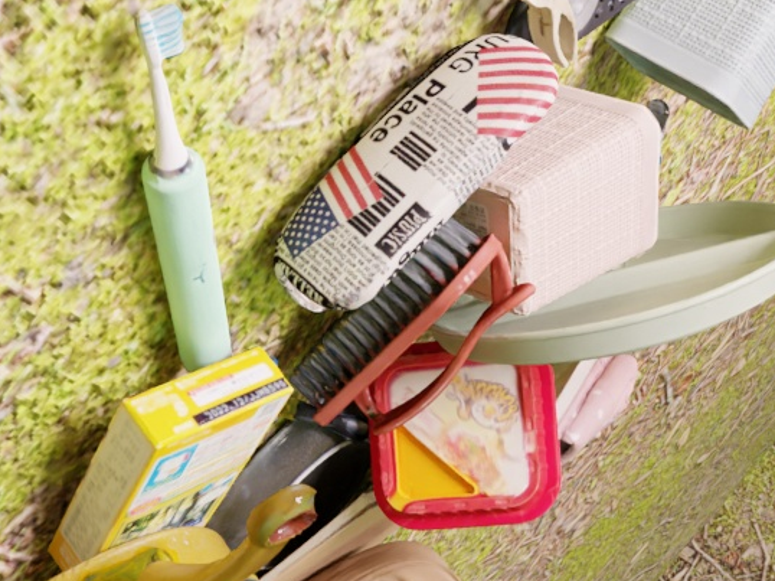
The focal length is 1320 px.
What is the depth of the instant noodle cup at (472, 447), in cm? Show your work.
Edges: (369, 436), (559, 436)
True span across the view ≈ 12.1 cm
Apparent span = 559 − 369 = 190 px
Distance from the camera = focal length × true span / apparent span = 1320 × 12.1 / 190 = 84.1 cm
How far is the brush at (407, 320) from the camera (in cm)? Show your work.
Edges: (317, 423), (504, 248)
True span across the view ≈ 13.8 cm
Apparent span = √((504 − 317)² + (423 − 248)²) = 256 px
Distance from the camera = focal length × true span / apparent span = 1320 × 13.8 / 256 = 71.2 cm
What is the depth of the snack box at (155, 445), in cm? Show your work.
Edges: (265, 351), (61, 568)
True span across the view ≈ 14.9 cm
Apparent span = √((265 − 61)² + (568 − 351)²) = 298 px
Distance from the camera = focal length × true span / apparent span = 1320 × 14.9 / 298 = 66.0 cm
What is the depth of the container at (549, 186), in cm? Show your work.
Edges: (472, 229), (666, 106)
True span across the view ≈ 12.8 cm
Apparent span = √((666 − 472)² + (229 − 106)²) = 230 px
Distance from the camera = focal length × true span / apparent span = 1320 × 12.8 / 230 = 73.5 cm
